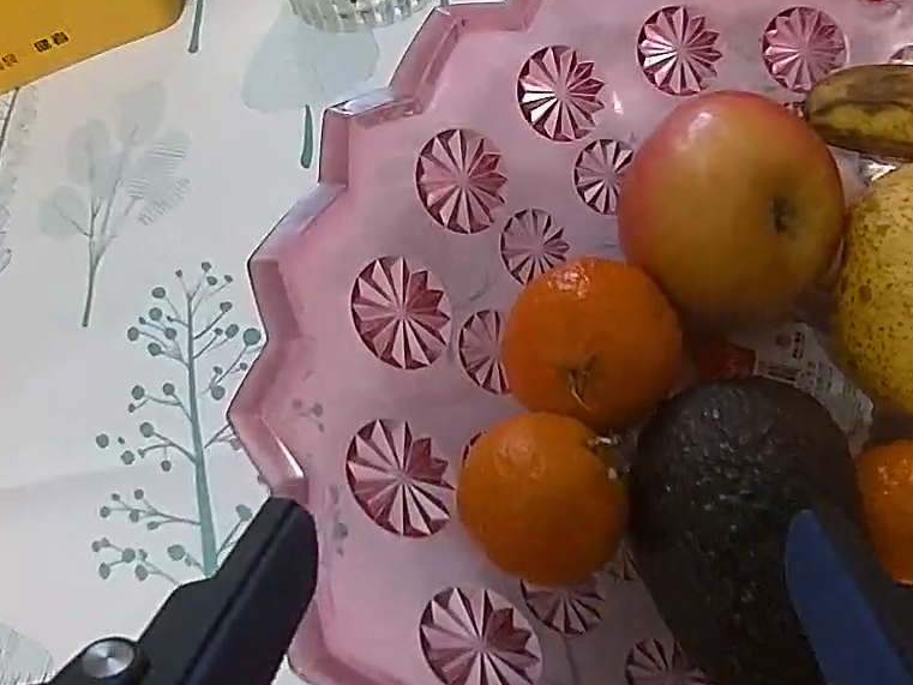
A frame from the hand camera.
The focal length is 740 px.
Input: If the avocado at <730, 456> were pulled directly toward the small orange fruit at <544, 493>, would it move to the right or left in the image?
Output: Left.
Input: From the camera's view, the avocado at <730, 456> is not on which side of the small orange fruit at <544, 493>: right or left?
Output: Left.
